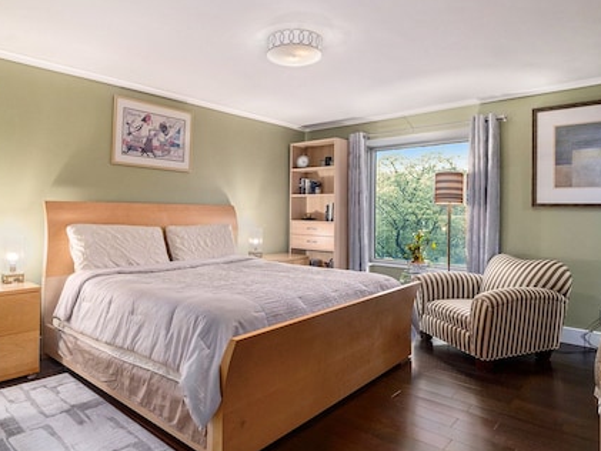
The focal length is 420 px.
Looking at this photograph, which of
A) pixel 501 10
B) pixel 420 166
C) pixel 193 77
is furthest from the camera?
pixel 420 166

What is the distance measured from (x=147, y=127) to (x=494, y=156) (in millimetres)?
3573

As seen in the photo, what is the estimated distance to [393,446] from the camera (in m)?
2.33

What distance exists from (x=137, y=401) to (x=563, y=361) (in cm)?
336

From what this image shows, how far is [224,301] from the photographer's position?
2.29m

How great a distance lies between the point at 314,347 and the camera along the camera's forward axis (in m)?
2.47

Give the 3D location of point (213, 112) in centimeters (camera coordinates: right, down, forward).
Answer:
(-103, -134, 485)

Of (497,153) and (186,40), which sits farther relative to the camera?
(497,153)

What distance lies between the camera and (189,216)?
4495 millimetres

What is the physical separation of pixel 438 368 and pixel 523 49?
2.52 metres

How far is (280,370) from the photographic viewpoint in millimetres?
2238

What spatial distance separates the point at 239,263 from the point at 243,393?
6.66ft

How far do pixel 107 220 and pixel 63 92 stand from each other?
1197mm

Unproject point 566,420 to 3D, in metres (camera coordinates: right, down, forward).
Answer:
(1.56, 1.14, 2.67)

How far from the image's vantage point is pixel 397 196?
18.5 ft

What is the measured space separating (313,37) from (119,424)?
2.65 m

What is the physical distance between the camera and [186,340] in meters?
2.15

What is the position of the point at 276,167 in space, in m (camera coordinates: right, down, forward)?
(-0.34, -0.80, 5.75)

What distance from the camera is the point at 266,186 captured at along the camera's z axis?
5.60 m

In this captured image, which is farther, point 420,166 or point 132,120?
point 420,166

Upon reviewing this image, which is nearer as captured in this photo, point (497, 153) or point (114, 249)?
point (114, 249)

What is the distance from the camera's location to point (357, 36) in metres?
2.91

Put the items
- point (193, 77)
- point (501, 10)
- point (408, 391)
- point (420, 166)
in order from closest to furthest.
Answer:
1. point (501, 10)
2. point (408, 391)
3. point (193, 77)
4. point (420, 166)
